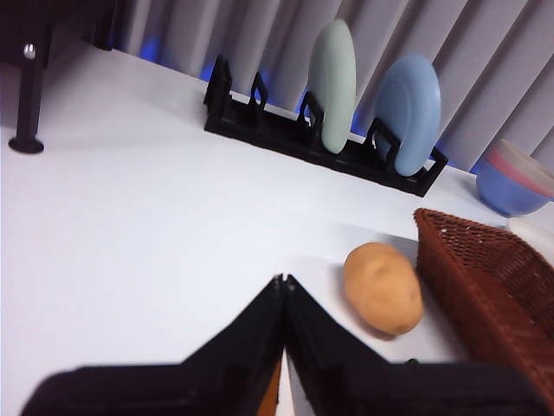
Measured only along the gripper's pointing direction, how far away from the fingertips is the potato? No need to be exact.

About 0.17 m.

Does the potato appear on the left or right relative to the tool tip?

Right.

